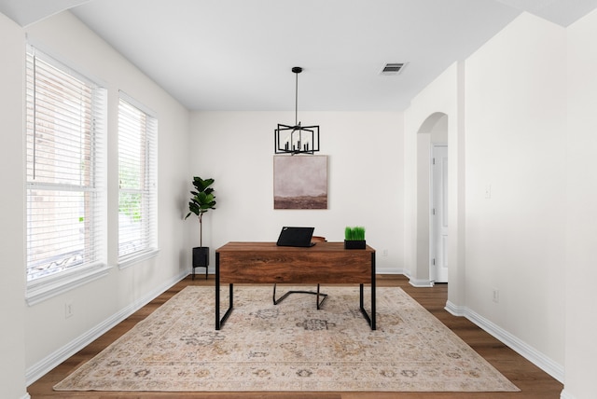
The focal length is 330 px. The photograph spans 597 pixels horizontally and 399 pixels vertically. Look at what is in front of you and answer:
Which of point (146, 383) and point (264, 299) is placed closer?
point (146, 383)

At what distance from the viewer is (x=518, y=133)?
268cm

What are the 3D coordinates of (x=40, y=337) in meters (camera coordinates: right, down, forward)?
(-1.84, 0.99, 2.32)

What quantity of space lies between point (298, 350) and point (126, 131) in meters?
2.93

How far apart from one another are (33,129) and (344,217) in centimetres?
431

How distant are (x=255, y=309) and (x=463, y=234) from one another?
8.02ft

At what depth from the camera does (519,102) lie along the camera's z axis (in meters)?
2.67

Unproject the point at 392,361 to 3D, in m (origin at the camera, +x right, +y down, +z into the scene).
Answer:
(0.71, 1.23, 2.48)

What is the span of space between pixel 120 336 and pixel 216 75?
3.00m

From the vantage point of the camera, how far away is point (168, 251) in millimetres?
4707

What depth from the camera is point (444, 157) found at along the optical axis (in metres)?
5.04

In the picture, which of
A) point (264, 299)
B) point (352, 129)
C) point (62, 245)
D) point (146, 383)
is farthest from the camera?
point (352, 129)

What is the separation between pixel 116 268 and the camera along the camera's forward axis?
330 centimetres

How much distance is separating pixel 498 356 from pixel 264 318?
2.10m

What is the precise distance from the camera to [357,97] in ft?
15.7

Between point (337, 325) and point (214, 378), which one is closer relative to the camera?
point (214, 378)

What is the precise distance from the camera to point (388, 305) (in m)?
3.84

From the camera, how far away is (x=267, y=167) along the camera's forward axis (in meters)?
5.58

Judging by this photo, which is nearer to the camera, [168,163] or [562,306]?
[562,306]

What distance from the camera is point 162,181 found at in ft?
14.8

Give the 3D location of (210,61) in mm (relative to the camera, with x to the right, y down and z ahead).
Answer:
(-967, -1509, 3570)

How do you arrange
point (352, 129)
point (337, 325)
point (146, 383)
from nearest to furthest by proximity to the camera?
point (146, 383), point (337, 325), point (352, 129)

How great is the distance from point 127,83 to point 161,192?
59.2 inches
